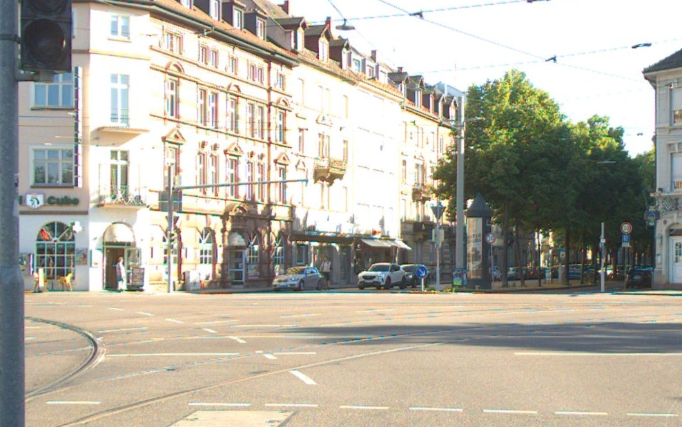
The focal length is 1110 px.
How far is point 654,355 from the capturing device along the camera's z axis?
53.1 feet

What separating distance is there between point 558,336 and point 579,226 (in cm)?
6002

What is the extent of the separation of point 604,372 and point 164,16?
51357 mm

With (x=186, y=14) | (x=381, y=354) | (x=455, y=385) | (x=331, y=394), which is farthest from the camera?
(x=186, y=14)

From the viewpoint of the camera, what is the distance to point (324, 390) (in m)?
12.0

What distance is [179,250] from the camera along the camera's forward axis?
6395cm

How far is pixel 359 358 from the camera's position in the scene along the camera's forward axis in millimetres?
15636

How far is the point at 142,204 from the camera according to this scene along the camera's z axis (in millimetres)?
59253

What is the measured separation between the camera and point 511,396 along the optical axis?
11575 millimetres

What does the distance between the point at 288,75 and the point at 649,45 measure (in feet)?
183

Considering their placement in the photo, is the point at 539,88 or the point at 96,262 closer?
the point at 96,262

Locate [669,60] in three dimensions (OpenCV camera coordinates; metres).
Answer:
(17.58, -7.84, 58.60)

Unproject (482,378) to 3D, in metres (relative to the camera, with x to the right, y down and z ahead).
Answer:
(1.69, 1.88, 13.25)

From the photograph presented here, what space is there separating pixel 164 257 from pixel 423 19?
44781 mm

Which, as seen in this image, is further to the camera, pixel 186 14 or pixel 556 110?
pixel 556 110

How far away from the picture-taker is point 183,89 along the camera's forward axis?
64167 mm

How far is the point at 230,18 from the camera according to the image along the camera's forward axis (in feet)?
240

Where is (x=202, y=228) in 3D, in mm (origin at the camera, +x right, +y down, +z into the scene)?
(-7984, 841, 66302)

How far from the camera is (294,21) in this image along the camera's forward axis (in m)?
79.3

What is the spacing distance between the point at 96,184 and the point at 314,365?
151 ft

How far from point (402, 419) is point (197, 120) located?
57.1 m

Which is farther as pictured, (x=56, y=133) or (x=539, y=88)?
(x=539, y=88)

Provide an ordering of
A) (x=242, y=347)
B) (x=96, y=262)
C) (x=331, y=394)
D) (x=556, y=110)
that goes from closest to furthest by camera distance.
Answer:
1. (x=331, y=394)
2. (x=242, y=347)
3. (x=96, y=262)
4. (x=556, y=110)
